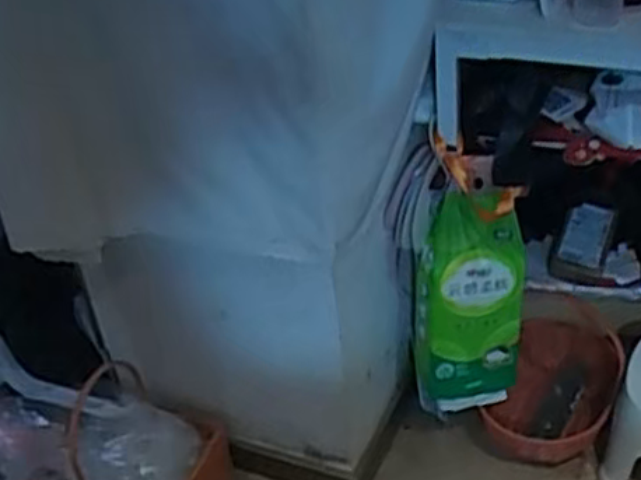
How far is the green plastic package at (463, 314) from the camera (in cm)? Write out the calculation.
Opposite edges: (464, 191), (457, 412)
Physical size: about 34.6 cm
Apparent size = sqrt((464 - 457)^2 + (412 - 191)^2) = 221 px
Focal length: about 900 px
Distance = focal length * physical size / apparent size = 900 * 34.6 / 221 = 140.9 cm
